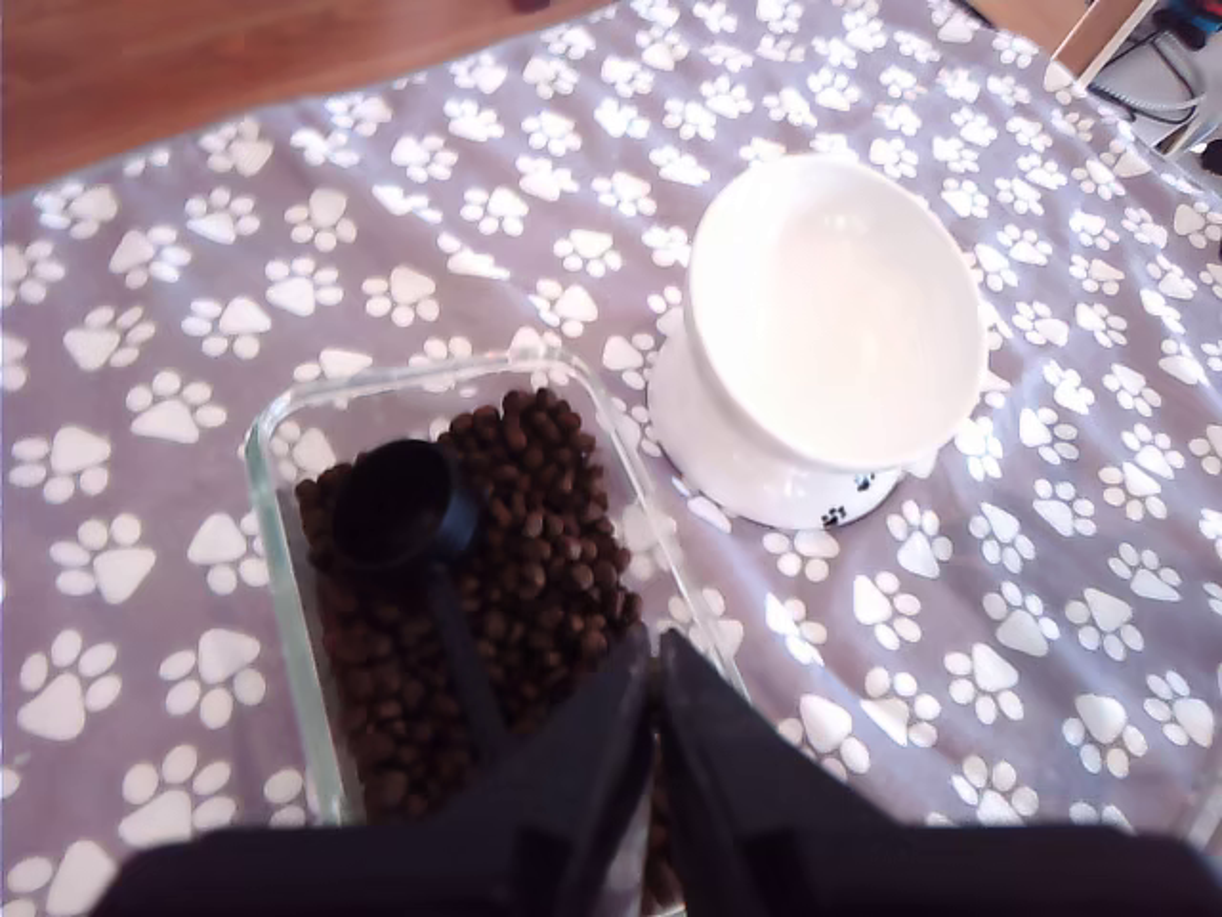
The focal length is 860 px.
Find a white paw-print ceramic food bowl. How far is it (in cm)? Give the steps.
Position in the image: (821, 367)
Edge pixels: (771, 525), (880, 177)
Size in the image = √((880 − 771)² + (525 − 177)²) = 365 px
Physical size ≈ 15.2 cm
Depth = focal length × physical size / size in the image = 860 × 15.2 / 365 = 35.8 cm
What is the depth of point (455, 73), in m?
0.474
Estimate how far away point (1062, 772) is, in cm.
33.2
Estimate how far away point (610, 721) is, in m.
0.100
